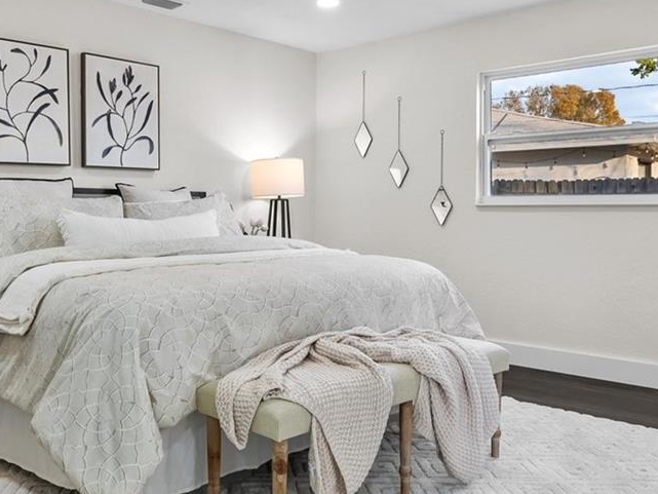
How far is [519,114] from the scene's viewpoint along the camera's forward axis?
5.23 metres

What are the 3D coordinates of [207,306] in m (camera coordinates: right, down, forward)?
(-0.43, 0.20, 2.61)

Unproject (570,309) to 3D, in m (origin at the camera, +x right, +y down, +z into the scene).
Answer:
(1.56, 0.39, 4.93)

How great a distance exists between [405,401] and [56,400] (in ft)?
3.94

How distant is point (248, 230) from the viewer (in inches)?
214

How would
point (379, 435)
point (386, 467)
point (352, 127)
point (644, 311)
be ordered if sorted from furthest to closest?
point (352, 127)
point (644, 311)
point (386, 467)
point (379, 435)

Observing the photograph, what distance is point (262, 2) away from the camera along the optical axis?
478 centimetres

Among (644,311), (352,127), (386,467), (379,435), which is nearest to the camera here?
(379,435)

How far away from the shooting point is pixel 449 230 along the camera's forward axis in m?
5.54

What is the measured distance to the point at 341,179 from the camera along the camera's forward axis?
6.21 metres

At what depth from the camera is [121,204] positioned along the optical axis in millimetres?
4367

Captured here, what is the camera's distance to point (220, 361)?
8.54ft

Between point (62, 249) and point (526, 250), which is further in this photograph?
point (526, 250)

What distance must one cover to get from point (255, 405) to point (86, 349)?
0.60m

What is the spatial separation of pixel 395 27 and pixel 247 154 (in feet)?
4.89

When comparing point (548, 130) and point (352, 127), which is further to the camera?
point (352, 127)

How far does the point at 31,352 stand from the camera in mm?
2735

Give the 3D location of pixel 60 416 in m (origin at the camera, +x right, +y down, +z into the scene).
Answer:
(-0.90, 0.55, 2.46)

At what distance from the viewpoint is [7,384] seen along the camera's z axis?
2.81 meters

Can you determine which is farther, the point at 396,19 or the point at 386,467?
the point at 396,19

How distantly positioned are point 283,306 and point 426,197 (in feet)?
9.97

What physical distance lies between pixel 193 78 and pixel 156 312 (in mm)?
3219

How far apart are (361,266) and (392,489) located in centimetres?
99
